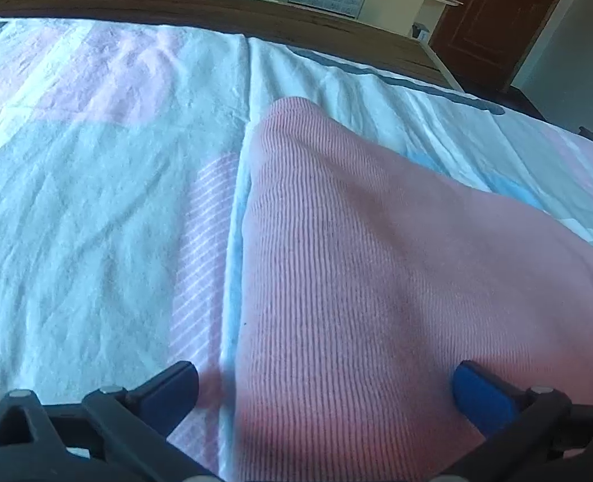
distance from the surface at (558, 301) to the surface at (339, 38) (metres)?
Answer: roughly 1.50 m
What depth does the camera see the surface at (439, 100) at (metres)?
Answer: roughly 0.38 m
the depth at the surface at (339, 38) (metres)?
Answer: roughly 1.45 m
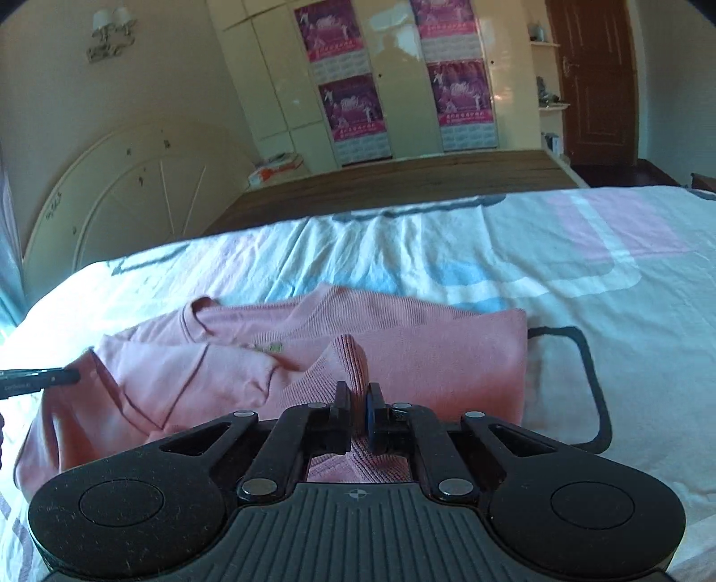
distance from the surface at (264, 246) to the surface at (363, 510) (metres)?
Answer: roughly 0.46 m
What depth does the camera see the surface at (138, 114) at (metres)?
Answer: roughly 1.21 m
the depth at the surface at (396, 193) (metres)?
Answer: roughly 1.40 m
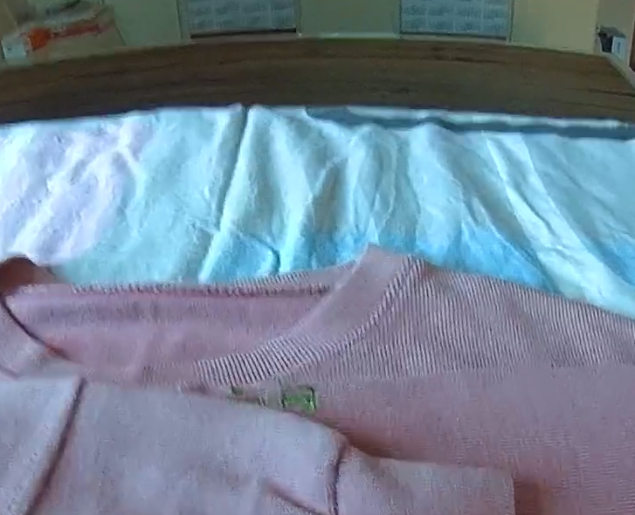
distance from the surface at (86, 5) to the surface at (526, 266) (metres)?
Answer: roughly 2.32 m
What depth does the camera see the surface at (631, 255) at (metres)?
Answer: roughly 0.29 m
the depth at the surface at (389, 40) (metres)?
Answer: roughly 1.77 m
